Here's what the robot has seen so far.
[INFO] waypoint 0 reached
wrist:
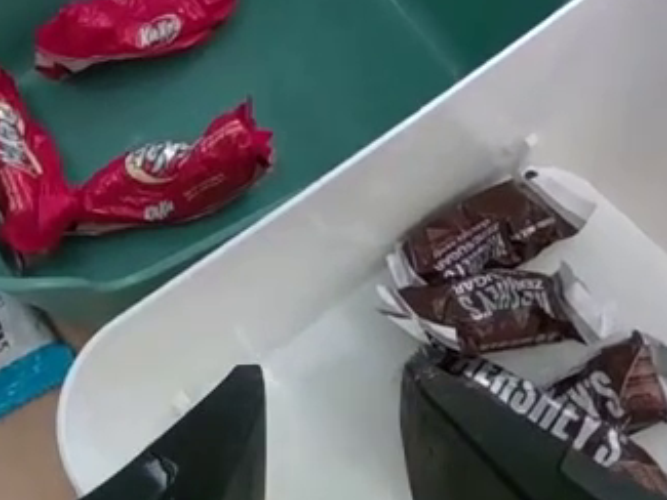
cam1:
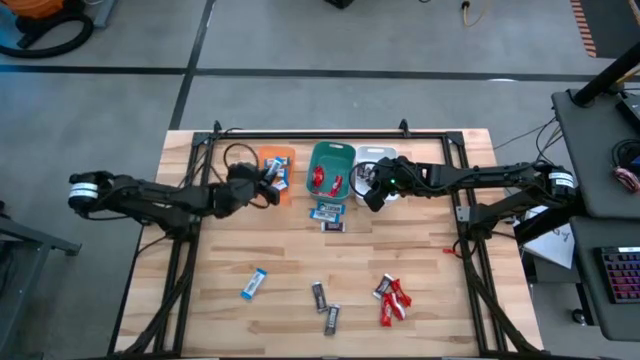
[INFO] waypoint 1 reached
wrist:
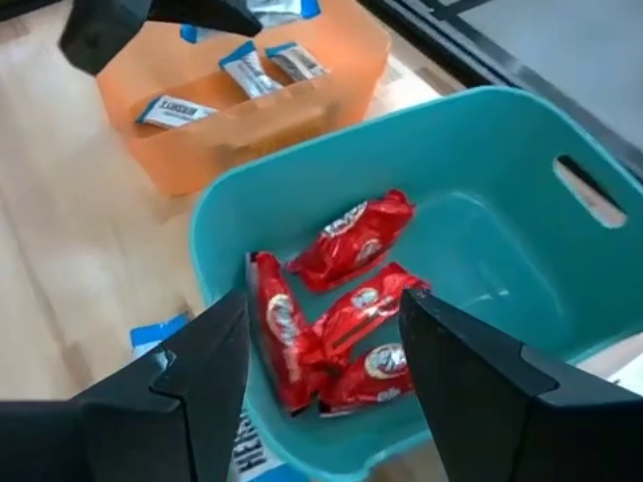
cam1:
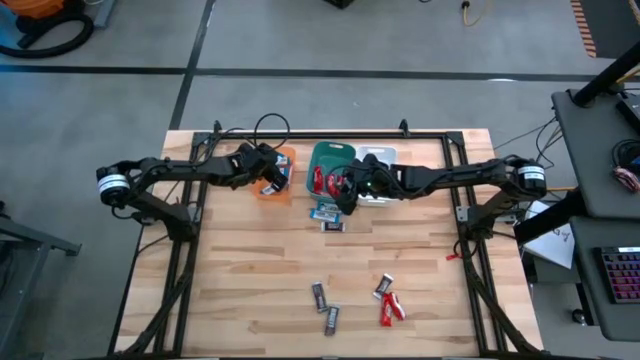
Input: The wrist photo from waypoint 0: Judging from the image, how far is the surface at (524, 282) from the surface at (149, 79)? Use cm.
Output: around 15.8 centimetres
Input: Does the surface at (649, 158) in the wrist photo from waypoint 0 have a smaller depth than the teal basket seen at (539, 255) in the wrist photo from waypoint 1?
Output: yes
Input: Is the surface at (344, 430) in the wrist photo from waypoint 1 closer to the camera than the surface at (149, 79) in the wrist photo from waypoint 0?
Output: yes
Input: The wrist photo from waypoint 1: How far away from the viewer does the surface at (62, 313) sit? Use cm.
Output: around 25.4 centimetres
